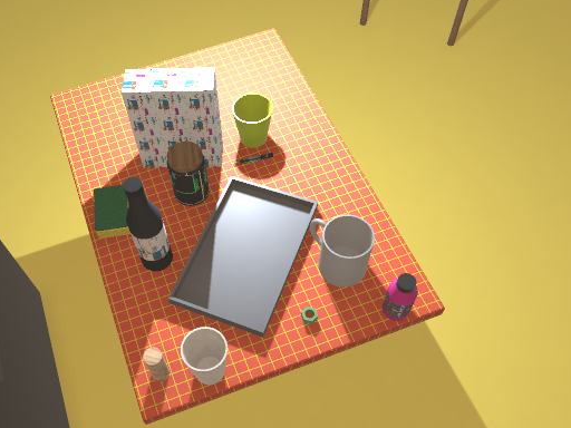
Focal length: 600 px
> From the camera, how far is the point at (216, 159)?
approx. 122.3cm
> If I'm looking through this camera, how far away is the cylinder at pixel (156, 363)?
approx. 91.9cm
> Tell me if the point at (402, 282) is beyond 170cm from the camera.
no
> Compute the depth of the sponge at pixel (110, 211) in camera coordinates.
approx. 113.8cm
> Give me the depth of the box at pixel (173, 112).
approx. 110.6cm
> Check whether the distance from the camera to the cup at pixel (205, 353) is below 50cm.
no
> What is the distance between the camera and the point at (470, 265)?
approx. 205.4cm
